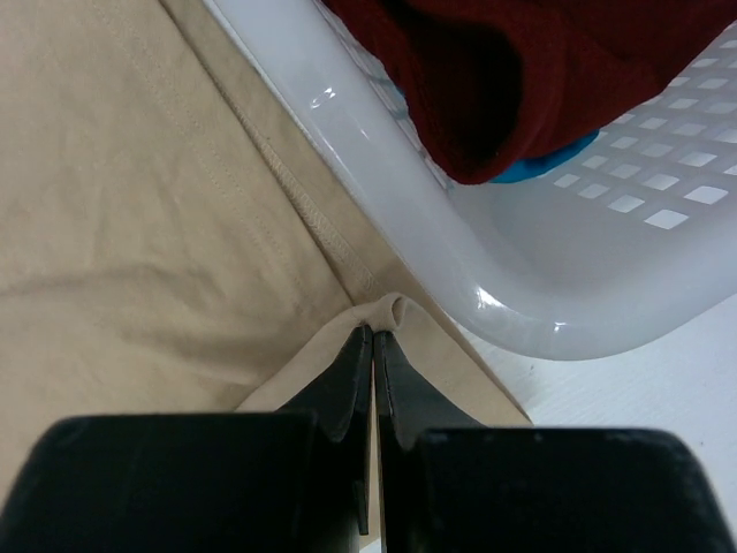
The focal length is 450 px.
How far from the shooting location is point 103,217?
0.616ft

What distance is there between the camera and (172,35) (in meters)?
0.17

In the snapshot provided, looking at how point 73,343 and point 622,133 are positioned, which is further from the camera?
point 73,343

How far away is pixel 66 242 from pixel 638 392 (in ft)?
0.88

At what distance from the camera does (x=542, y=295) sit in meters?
0.09

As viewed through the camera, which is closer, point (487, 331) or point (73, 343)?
point (487, 331)

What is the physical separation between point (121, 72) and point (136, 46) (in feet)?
0.04

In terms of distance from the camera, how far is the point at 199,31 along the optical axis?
173mm

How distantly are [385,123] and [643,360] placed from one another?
18.7 cm

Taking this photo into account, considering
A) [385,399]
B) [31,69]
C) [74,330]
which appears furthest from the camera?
[74,330]

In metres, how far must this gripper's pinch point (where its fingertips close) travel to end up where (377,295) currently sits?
0.05

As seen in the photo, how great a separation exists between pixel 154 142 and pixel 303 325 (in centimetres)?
9.7

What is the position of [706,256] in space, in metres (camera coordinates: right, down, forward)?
(0.069, -0.006, 0.094)

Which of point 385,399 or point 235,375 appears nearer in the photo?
point 385,399

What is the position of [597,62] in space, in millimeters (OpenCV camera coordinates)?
(59, -59, 120)

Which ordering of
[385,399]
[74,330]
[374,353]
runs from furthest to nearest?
[74,330]
[374,353]
[385,399]

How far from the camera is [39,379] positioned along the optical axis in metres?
0.20

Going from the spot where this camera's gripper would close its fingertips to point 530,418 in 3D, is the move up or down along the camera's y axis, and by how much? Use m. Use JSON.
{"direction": "down", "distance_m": 0.047}

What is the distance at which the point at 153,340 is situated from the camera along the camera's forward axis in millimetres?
201

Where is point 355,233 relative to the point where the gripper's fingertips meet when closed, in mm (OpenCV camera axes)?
(-8, -39, 44)

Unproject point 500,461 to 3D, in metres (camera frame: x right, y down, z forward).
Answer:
(0.009, 0.013, 0.032)

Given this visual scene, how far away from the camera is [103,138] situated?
181 mm

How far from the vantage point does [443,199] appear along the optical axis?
0.09m

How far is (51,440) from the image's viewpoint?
33 mm

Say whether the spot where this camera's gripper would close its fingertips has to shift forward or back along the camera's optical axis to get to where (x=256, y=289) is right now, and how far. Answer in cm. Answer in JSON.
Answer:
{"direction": "forward", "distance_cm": 4.8}

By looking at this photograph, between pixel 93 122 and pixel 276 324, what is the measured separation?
0.11 m
